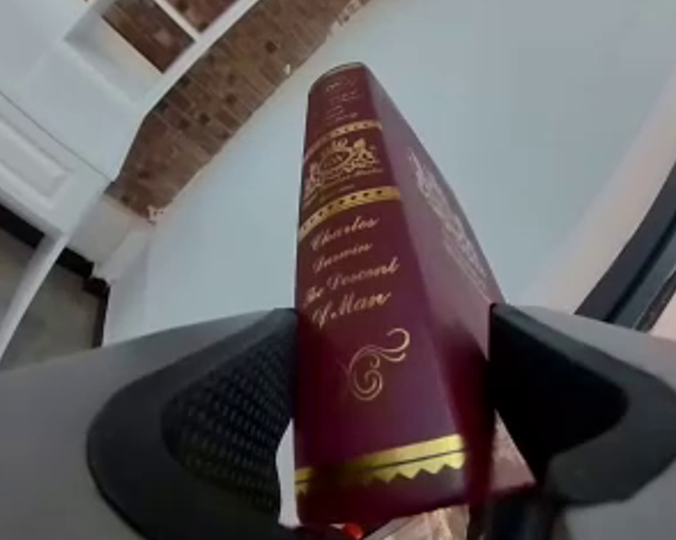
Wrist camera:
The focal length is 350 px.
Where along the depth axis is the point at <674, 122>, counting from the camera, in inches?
About 13.2 in.
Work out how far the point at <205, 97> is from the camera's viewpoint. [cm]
About 106.2 cm.
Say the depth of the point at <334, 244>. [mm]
Its depth is about 104 mm.
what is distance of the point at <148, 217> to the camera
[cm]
It's 126.5 cm away.
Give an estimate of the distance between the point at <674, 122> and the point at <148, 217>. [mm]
1528 mm
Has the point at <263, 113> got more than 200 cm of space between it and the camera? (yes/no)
No
